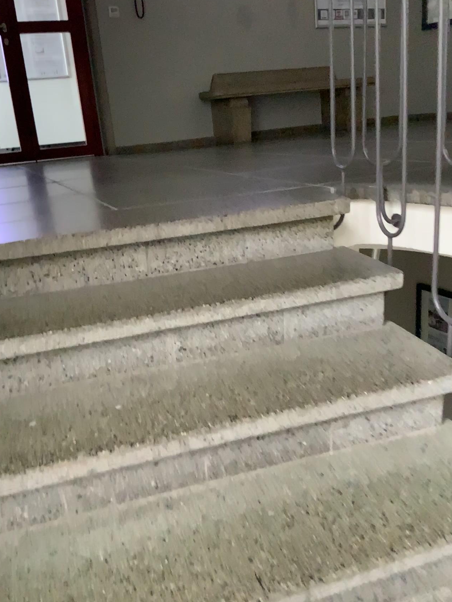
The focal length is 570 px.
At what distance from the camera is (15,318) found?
1474mm

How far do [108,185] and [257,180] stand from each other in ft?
2.43

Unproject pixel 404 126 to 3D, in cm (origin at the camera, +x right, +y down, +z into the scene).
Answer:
(54, -52, 171)

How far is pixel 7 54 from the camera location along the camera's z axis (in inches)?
178

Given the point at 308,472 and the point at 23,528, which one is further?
the point at 308,472

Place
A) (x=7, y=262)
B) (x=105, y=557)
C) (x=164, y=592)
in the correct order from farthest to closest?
(x=7, y=262) > (x=105, y=557) > (x=164, y=592)

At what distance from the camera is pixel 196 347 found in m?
1.49

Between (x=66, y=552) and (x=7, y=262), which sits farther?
(x=7, y=262)

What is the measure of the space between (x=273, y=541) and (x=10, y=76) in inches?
179

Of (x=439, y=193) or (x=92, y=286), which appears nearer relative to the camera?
(x=439, y=193)

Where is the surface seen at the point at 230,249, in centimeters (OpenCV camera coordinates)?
(2, -16, 176)

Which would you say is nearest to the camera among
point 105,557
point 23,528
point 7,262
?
point 105,557

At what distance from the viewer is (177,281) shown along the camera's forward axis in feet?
5.42

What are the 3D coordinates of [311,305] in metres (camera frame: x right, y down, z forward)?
(0.23, 0.01, 1.52)

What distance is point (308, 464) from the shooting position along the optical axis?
4.32 ft

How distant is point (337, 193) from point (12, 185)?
1813 millimetres

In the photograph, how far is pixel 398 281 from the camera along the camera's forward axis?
5.29 feet

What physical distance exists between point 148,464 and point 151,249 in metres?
0.70

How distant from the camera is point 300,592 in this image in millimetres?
1005

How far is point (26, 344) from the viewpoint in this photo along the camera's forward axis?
1.34 m

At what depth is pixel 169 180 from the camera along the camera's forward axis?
8.49 feet

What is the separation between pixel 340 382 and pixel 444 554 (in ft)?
1.39

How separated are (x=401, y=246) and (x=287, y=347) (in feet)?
1.93
